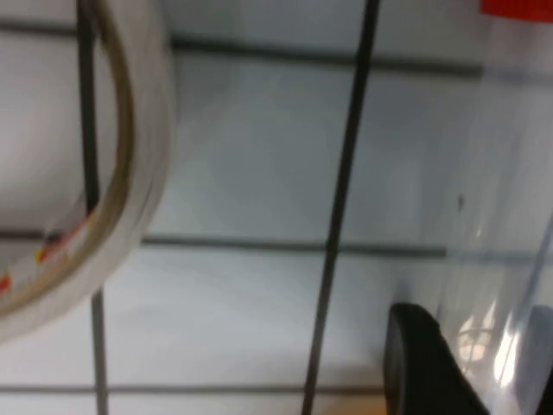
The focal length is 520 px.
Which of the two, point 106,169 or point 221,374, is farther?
point 221,374

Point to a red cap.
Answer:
(517, 7)

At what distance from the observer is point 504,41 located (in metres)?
0.102

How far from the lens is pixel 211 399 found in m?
0.128

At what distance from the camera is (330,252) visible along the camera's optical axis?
0.377 ft

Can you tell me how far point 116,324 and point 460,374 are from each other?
0.072m

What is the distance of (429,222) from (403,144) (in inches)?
0.74

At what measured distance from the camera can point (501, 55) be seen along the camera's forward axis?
10.4 centimetres

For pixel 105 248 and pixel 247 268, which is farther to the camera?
pixel 247 268

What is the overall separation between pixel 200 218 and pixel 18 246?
3.6cm

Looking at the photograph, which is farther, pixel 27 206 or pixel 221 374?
pixel 221 374

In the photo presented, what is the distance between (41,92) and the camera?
3.75 inches

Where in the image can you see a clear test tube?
(492, 259)

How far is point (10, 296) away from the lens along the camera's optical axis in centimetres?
9.4

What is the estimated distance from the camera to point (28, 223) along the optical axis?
104mm

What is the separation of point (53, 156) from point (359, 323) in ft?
0.249

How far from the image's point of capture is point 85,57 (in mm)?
93

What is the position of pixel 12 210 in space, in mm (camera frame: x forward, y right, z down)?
(103, -51, -1)

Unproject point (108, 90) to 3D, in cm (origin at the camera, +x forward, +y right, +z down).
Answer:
(9.6, -3.1, -2.2)
